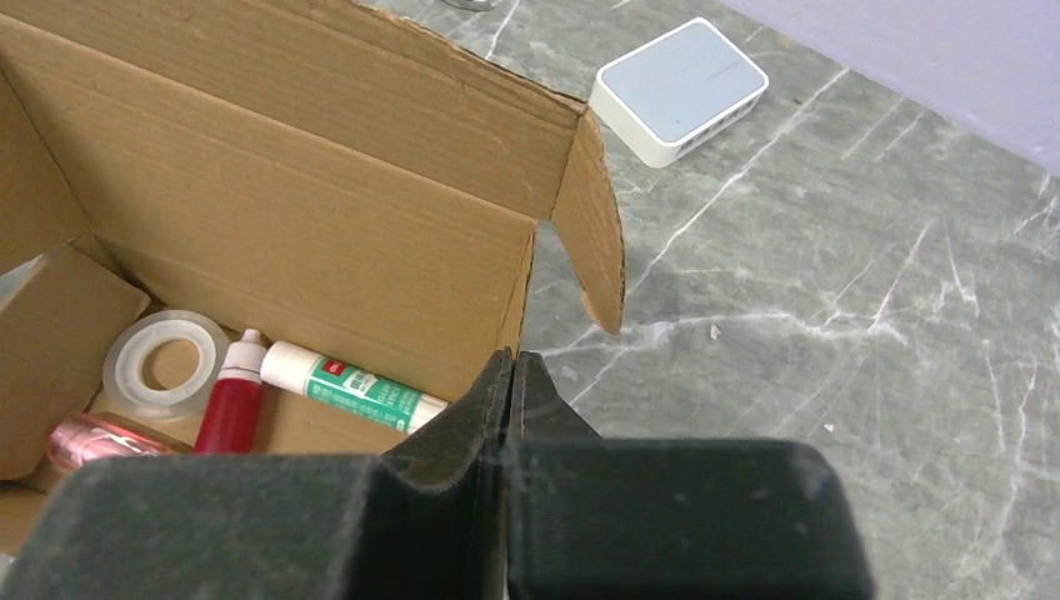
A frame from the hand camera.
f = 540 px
will need to grip the tape roll, how wide is it
Round it.
Answer: 0.05 m
Give the depth of the red bottle located at (230, 421) relative to the camera. Round it.
Answer: 0.22 m
